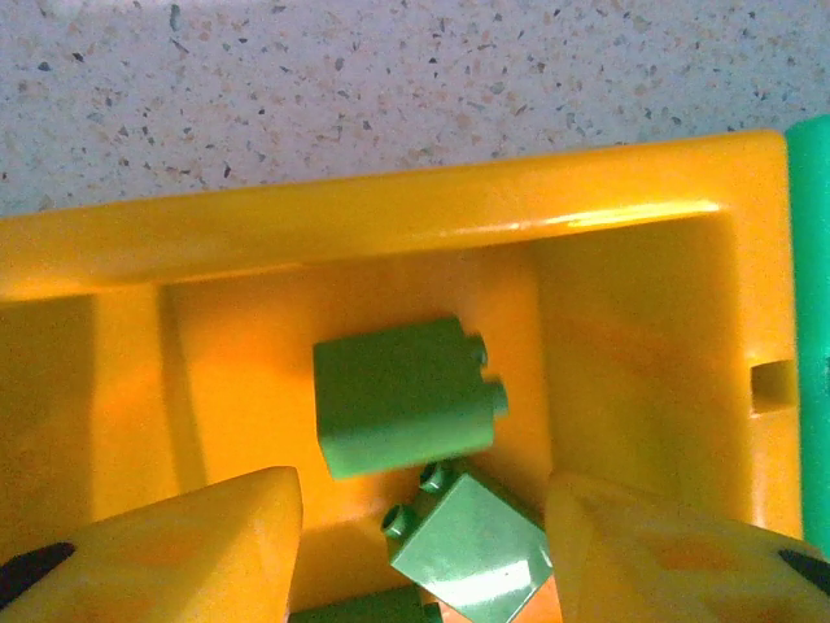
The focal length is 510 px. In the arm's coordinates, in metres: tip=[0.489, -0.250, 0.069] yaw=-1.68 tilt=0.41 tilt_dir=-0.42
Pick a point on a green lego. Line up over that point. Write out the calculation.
Green lego: pixel (405, 399)
Spot straight below the gripper: (412, 463)
Gap right in the picture: about -0.001 m
Gap up in the picture: about 0.013 m
Picture right, in the arm's axes = (cos(yaw), sin(yaw)) = (cos(-1.68), sin(-1.68)) = (-0.109, -0.994)
Picture up, in the arm's axes = (-sin(yaw), cos(yaw)) = (0.994, -0.109)
Move = gap right * picture right + gap up * picture up = -0.001 * (-0.109, -0.994) + 0.013 * (0.994, -0.109) = (0.013, 0.000) m
New position = tip + move = (0.489, -0.250) + (0.013, 0.000) = (0.502, -0.250) m
Length of the move = sqrt(0.013^2 + 0.000^2) = 0.013 m
Lined up before the move (within 0.02 m)? 0.013 < 0.02, so yes
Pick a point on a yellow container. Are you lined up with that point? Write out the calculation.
Yellow container: pixel (620, 275)
Spot straight below the gripper: (412, 463)
Gap right in the picture: about 0.037 m
Gap up in the picture: about 0.040 m
Picture right, in the arm's axes = (cos(yaw), sin(yaw)) = (cos(-1.68), sin(-1.68)) = (-0.109, -0.994)
Picture up, in the arm's axes = (-sin(yaw), cos(yaw)) = (0.994, -0.109)
Move = gap right * picture right + gap up * picture up = 0.037 * (-0.109, -0.994) + 0.040 * (0.994, -0.109) = (0.036, -0.041) m
New position = tip + move = (0.489, -0.250) + (0.036, -0.041) = (0.525, -0.291) m
Length of the move = sqrt(0.036^2 + (-0.041)^2) = 0.055 m
Lined up (within 0.02 m)? 0.055 >= 0.02, so no
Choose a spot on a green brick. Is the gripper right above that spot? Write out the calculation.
Green brick: pixel (398, 604)
Spot straight below the gripper: (412, 463)
Gap right in the picture: about 0.000 m
Gap up in the picture: about -0.052 m
Picture right, in the arm's axes = (cos(yaw), sin(yaw)) = (cos(-1.68), sin(-1.68)) = (-0.109, -0.994)
Picture up, in the arm's axes = (-sin(yaw), cos(yaw)) = (0.994, -0.109)
Move = gap right * picture right + gap up * picture up = 0.000 * (-0.109, -0.994) + (-0.052) * (0.994, -0.109) = (-0.052, 0.006) m
New position = tip + move = (0.489, -0.250) + (-0.052, 0.006) = (0.437, -0.244) m
Length of the move = sqrt((-0.052)^2 + 0.006^2) = 0.052 m
Lined up (within 0.02 m)? 0.052 >= 0.02, so no
